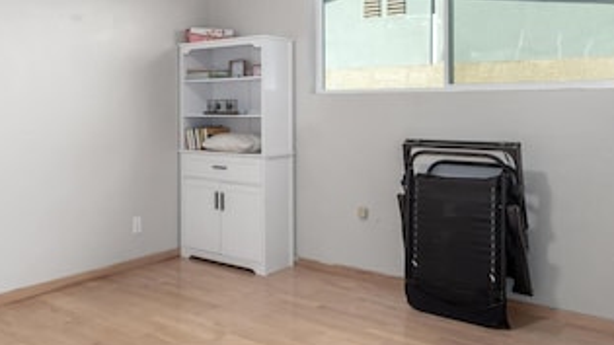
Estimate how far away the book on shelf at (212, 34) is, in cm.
438.7
